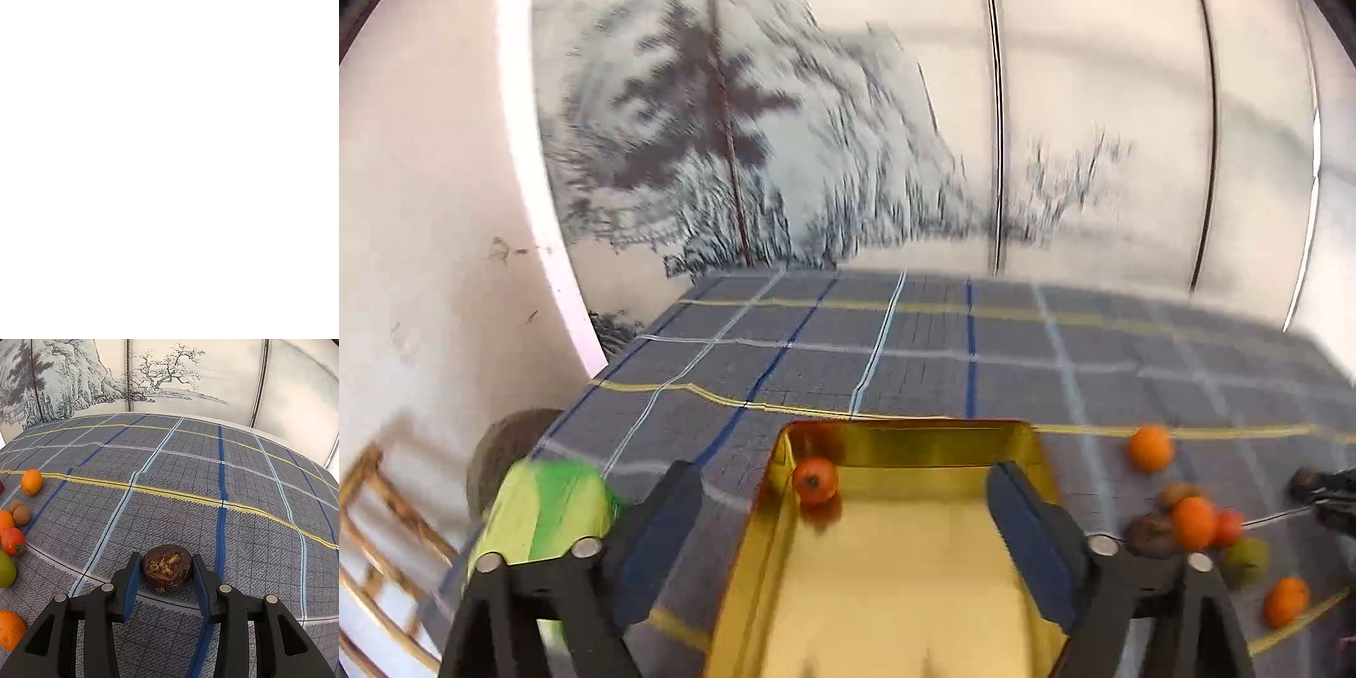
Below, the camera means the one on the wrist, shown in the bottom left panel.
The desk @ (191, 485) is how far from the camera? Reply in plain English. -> Roughly 0.195 m.
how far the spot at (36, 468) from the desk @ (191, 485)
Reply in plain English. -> They're about 0.283 m apart.
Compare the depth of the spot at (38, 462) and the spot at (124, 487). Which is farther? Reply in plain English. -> The spot at (38, 462) is farther.
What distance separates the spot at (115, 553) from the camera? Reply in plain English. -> Roughly 0.129 m from the viewpoint.
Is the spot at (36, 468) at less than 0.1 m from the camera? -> no
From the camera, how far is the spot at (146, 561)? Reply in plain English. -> Roughly 0.105 m.
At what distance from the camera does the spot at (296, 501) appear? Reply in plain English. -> Somewhere near 0.195 m.
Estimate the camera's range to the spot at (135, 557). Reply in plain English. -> Depth: 0.104 m.
